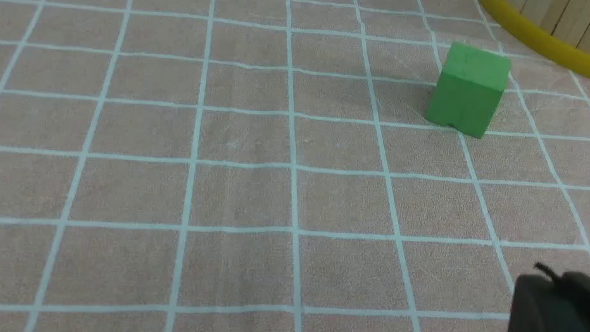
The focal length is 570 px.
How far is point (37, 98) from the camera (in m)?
0.28
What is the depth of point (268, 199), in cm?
26.2
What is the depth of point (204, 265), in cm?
23.3
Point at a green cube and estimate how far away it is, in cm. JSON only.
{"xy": [473, 80], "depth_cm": 30.1}
